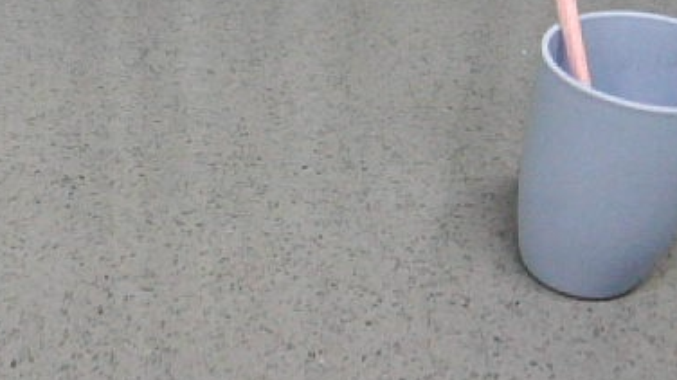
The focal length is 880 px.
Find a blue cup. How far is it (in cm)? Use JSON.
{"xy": [622, 152], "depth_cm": 32.7}
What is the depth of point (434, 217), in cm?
43.5
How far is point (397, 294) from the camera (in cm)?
39.4
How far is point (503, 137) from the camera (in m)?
0.487
